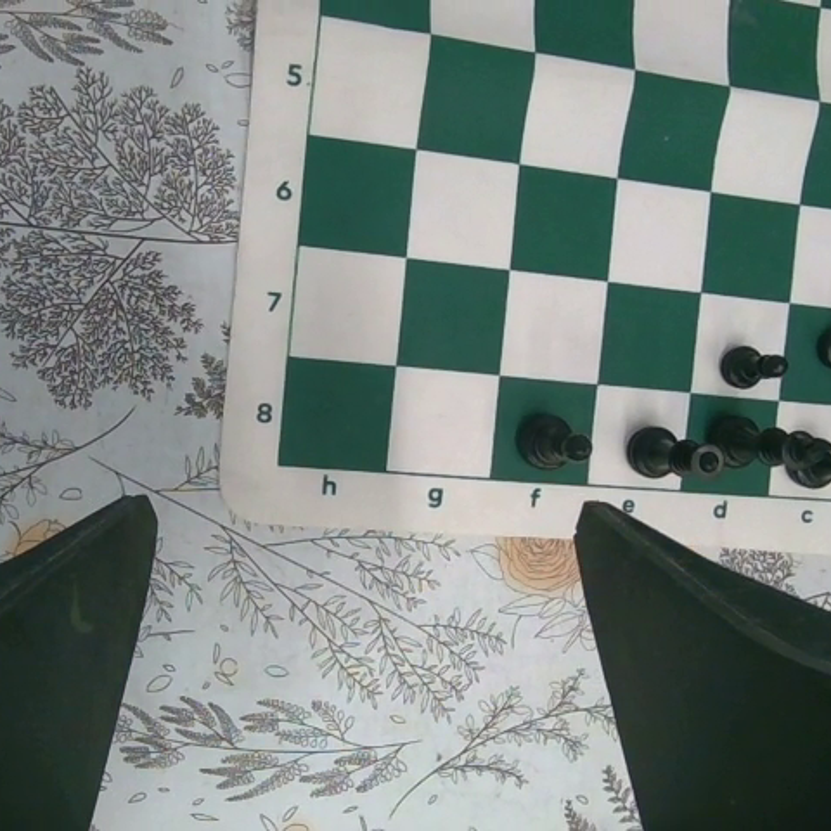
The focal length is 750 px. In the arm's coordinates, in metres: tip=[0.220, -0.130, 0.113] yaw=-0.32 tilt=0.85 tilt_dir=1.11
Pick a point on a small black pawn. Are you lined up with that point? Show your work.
Small black pawn: pixel (658, 454)
Where the gripper would land, going straight down: (321, 466)
Error right in the picture ≈ 0.118 m
Error up in the picture ≈ 0.004 m
Picture right, in the arm's axes = (cos(yaw), sin(yaw)) = (cos(-0.32), sin(-0.32)) = (0.949, -0.315)
Picture up, in the arm's axes = (-sin(yaw), cos(yaw)) = (0.315, 0.949)
Move = error right × picture right + error up × picture up = 0.118 × (0.949, -0.315) + 0.004 × (0.315, 0.949) = (0.113, -0.033) m
Target = tip + move = (0.220, -0.130) + (0.113, -0.033) = (0.333, -0.163) m
Length of the move = √(0.113² + (-0.033)²) = 0.118 m
Lined up (within 0.02 m)? 0.118 ≥ 0.02, so no
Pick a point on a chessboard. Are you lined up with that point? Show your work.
Chessboard: pixel (663, 238)
Where the gripper would land, going straight down: (321, 466)
Error right in the picture ≈ 0.124 m
Error up in the picture ≈ 0.082 m
Picture right, in the arm's axes = (cos(yaw), sin(yaw)) = (cos(-0.32), sin(-0.32)) = (0.949, -0.315)
Picture up, in the arm's axes = (-sin(yaw), cos(yaw)) = (0.315, 0.949)
Move = error right × picture right + error up × picture up = 0.124 × (0.949, -0.315) + 0.082 × (0.315, 0.949) = (0.144, 0.039) m
Target = tip + move = (0.220, -0.130) + (0.144, 0.039) = (0.364, -0.091) m
Length of the move = √(0.144² + 0.039²) = 0.149 m
Lined up (within 0.02 m)? 0.149 ≥ 0.02, so no
